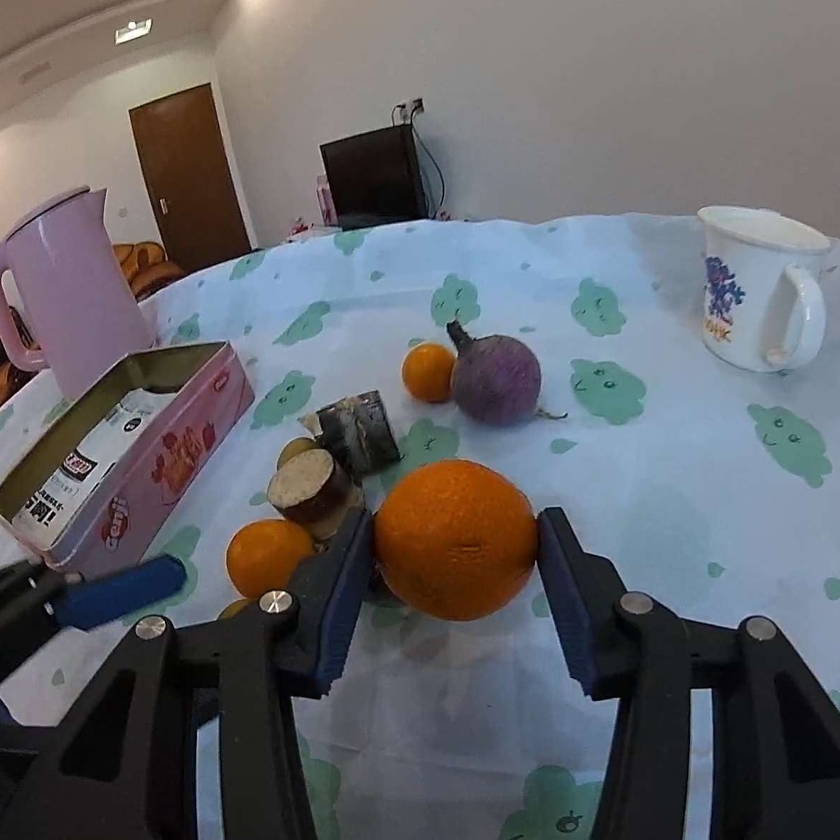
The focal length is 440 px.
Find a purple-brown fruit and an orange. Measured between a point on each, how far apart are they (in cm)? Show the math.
Purple-brown fruit: at (496, 379), depth ~ 21.9 cm
Orange: at (456, 533), depth ~ 10.2 cm
Gap across the image ~ 4.9 cm
Depth gap = 21.9 - 10.2 = 11.7 cm
Total distance = sqrt(gap across the image**2 + depth gap**2) = sqrt(4.9**2 + 11.7**2) = 12.7 cm
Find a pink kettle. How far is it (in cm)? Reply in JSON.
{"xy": [82, 312], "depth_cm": 32.1}
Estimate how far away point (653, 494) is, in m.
0.184
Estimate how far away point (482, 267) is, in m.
0.376
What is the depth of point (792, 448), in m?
0.184
